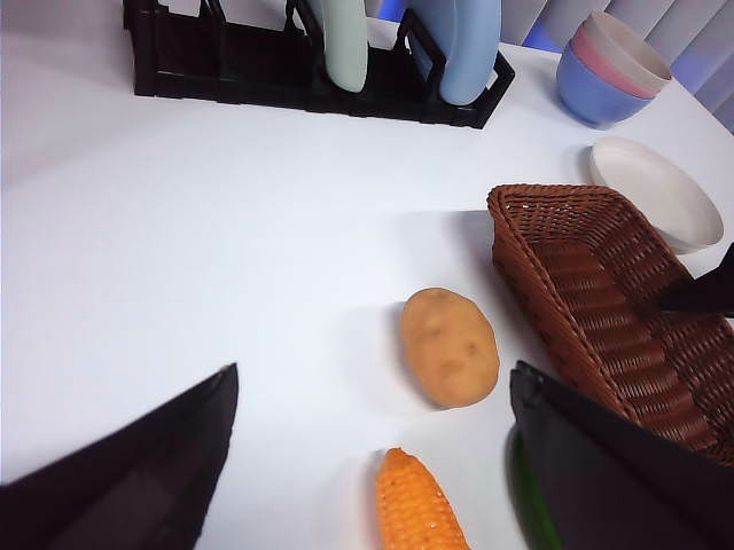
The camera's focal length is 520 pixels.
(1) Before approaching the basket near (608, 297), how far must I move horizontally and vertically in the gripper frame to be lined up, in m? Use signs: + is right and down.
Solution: (0.225, 0.125)
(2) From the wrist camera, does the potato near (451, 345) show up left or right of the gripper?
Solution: right
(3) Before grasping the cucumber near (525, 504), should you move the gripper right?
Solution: yes
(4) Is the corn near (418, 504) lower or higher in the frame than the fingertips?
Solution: lower
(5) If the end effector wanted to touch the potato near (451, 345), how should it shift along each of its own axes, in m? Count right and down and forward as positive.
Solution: (0.050, 0.093, 0.193)
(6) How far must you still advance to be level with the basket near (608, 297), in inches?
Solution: 13.9
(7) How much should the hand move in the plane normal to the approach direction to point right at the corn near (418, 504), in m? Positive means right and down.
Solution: (0.022, 0.141)
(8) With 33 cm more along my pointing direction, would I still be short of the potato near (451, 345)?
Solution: no
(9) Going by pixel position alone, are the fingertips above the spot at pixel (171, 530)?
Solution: yes
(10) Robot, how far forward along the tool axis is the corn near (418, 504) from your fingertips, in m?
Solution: 0.104
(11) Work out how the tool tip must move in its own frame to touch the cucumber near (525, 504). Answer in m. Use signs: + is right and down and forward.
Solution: (0.097, 0.186, 0.151)
